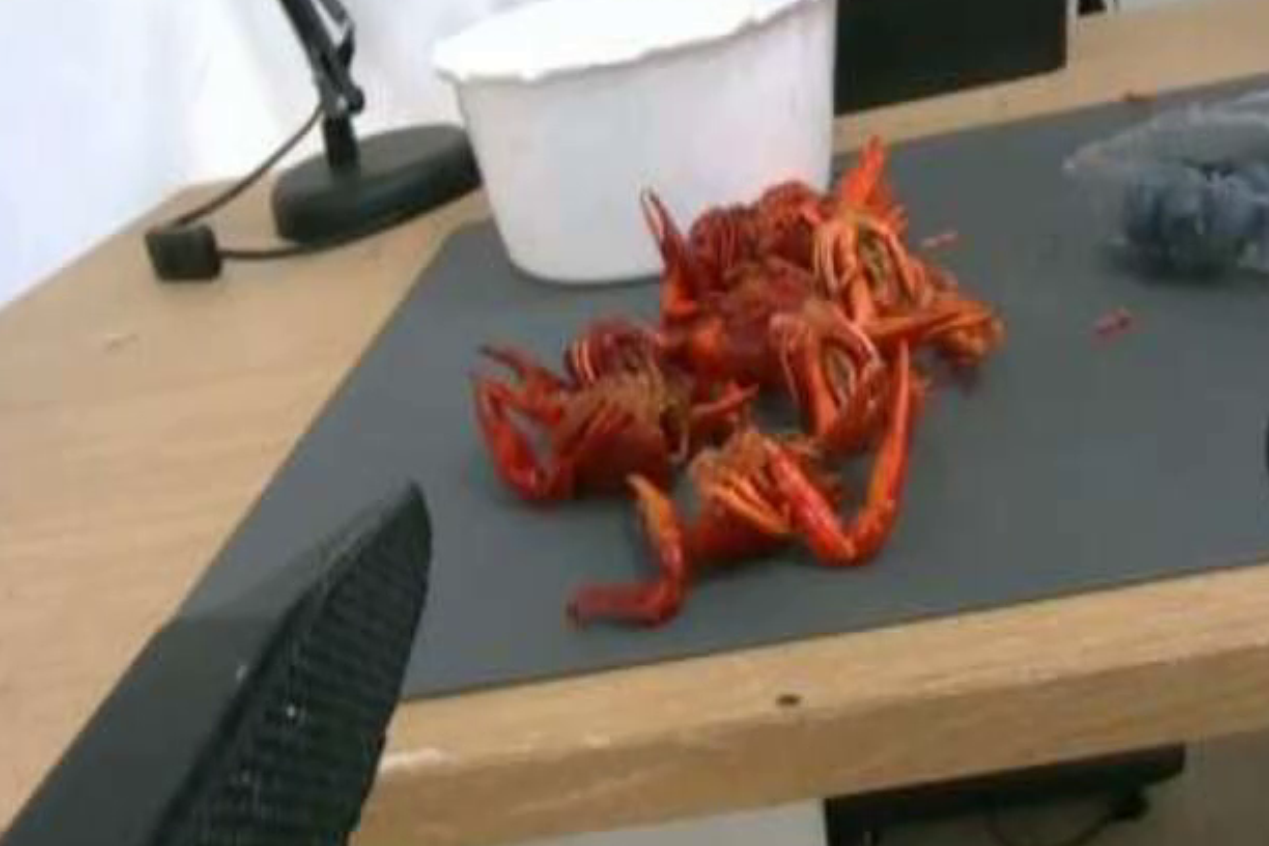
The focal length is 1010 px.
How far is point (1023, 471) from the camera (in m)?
0.322
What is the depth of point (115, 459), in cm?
45.9
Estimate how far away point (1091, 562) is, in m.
0.280
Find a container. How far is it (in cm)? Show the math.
Position in the image: (679, 86)
Edge pixels: (482, 169), (832, 71)
Size in the image = √((832 - 482)² + (169 - 71)²) = 363 px
Physical size ≈ 18.5 cm
Depth = focal length · physical size / size in the image = 1010 · 18.5 / 363 = 51.5 cm
